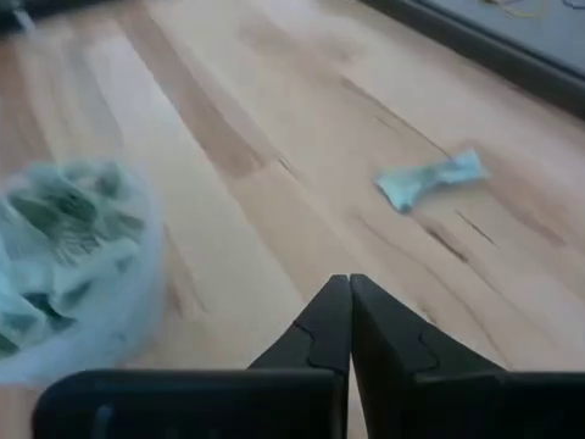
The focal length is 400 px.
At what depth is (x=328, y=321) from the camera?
0.247ft

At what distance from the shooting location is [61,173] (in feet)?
0.62

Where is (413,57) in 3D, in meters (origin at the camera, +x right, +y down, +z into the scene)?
(0.103, -0.137, 0.331)

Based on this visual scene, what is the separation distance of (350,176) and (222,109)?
12.5 cm

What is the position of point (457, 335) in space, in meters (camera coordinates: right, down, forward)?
(0.075, 0.053, 0.175)

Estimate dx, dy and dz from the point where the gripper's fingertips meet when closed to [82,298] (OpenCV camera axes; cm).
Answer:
(-8.9, 0.8, 3.2)

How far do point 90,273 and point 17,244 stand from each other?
0.04m

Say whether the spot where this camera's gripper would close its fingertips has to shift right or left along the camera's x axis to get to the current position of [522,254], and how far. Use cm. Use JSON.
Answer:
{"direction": "right", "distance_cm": 10.3}

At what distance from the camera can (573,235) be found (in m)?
0.20

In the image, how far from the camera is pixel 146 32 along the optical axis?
415 millimetres

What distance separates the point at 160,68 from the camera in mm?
362

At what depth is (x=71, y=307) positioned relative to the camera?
140mm

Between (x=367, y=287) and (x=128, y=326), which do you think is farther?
(x=128, y=326)

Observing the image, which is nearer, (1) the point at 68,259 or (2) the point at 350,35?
(1) the point at 68,259

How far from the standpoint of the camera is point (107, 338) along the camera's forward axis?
15.7cm

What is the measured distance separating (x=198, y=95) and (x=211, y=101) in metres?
0.02

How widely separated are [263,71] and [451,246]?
22.4cm

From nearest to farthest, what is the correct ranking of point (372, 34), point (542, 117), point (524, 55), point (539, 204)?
point (539, 204) → point (542, 117) → point (524, 55) → point (372, 34)

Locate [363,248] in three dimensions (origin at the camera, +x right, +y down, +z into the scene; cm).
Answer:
(3.9, 1.5, 21.2)

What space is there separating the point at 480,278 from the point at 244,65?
26.6cm

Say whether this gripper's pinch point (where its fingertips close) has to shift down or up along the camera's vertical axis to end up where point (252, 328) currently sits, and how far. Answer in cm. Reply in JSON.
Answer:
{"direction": "down", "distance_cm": 3.3}

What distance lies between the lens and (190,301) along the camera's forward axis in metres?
0.20

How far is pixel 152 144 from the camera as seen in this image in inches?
11.44

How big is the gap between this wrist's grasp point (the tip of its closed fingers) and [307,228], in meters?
0.12

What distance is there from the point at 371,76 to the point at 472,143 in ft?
0.35

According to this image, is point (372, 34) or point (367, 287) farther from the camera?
point (372, 34)

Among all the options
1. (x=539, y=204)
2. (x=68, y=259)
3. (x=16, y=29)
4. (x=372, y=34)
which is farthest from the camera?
(x=16, y=29)
